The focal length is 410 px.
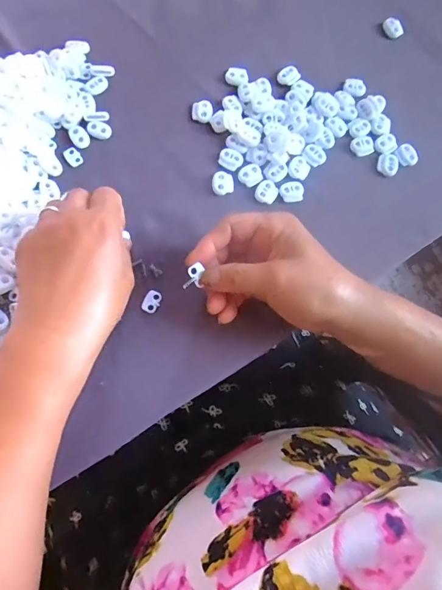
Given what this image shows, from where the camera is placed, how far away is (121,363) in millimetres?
334

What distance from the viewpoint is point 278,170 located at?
1.250 ft

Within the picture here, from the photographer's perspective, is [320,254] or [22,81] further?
[22,81]

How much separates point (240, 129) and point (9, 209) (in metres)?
0.22

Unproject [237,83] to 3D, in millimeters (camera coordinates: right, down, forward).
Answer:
(17, -208, 405)

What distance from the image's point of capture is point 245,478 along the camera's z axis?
303 mm

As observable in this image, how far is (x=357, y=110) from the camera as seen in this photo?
16.00 inches

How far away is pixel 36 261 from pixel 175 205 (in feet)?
0.48

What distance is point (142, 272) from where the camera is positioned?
353 millimetres

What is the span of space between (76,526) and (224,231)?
31.8 centimetres

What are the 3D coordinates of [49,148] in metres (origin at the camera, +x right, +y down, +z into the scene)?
(-0.156, -0.132, 0.371)

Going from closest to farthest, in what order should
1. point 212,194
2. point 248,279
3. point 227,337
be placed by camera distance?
1. point 248,279
2. point 227,337
3. point 212,194

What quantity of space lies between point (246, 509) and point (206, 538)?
0.03m

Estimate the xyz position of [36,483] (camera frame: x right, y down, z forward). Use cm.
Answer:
(-10.7, 10.9, 23.8)

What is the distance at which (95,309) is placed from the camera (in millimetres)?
272

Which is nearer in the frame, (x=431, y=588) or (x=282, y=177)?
(x=431, y=588)

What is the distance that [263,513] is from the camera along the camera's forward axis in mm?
263

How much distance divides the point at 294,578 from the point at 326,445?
14.4 centimetres

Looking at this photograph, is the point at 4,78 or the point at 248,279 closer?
the point at 248,279

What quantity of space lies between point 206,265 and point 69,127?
0.645 feet

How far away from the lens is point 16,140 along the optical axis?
0.36 meters

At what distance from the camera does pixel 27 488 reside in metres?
0.23

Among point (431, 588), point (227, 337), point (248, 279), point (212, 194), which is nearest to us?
point (431, 588)
